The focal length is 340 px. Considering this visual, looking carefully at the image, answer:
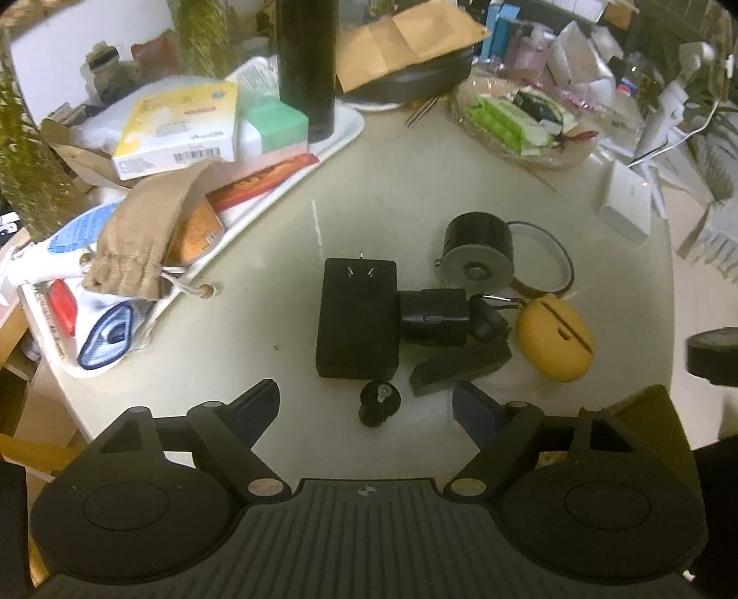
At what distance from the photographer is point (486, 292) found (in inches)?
10.53

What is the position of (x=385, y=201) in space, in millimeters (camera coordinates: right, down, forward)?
(20, -106, 332)

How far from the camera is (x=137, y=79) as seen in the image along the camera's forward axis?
43.6 centimetres

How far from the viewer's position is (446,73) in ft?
1.29

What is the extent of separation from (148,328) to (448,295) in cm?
22.6

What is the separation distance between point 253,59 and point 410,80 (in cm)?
19.7

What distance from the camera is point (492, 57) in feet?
1.79

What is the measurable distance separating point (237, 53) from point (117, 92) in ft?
1.10

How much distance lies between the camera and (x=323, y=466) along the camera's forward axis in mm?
209

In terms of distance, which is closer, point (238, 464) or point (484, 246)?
point (238, 464)

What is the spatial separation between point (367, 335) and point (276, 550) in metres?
0.18

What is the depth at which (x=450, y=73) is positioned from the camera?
1.320ft

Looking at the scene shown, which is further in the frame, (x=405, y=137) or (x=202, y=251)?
(x=405, y=137)

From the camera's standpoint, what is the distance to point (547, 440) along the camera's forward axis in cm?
8.2

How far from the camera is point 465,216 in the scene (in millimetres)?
256

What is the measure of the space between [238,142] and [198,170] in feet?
0.24

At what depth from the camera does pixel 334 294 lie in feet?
0.79

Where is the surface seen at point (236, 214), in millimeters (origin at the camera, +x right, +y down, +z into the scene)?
(-124, -89, 305)

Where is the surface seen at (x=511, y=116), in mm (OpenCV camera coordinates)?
(182, -239, 354)

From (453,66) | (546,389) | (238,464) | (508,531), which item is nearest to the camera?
(508,531)

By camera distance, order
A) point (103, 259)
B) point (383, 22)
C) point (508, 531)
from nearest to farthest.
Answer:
point (508, 531) < point (103, 259) < point (383, 22)

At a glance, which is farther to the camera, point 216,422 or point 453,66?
point 453,66

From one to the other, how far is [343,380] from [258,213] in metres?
0.17
